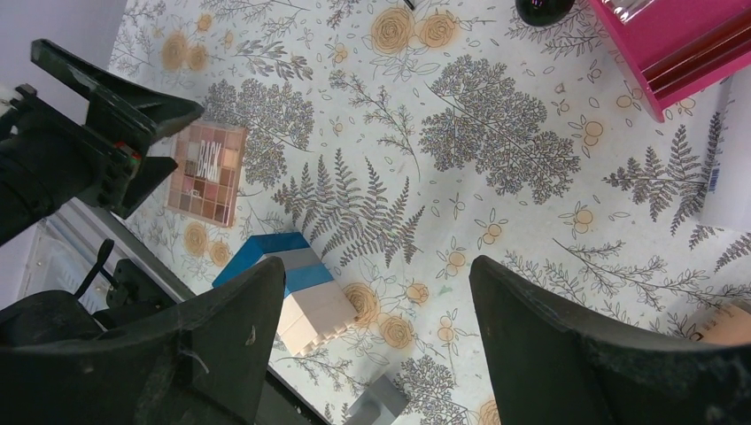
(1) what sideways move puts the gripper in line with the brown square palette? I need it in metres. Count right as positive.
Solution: -0.180
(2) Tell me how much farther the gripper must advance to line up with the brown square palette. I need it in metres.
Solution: 0.238
